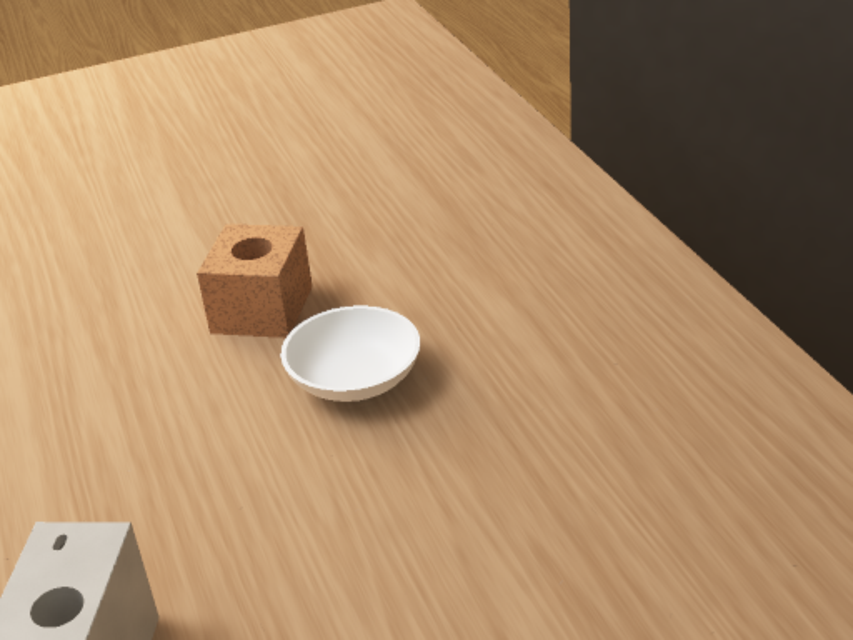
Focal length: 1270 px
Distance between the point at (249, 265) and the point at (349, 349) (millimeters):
90
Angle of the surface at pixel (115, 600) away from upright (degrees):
0
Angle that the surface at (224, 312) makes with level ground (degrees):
90
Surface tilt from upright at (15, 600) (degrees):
90
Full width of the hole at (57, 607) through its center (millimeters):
25
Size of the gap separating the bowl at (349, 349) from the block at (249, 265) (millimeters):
23
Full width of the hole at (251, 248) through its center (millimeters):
29
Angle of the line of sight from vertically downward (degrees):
54
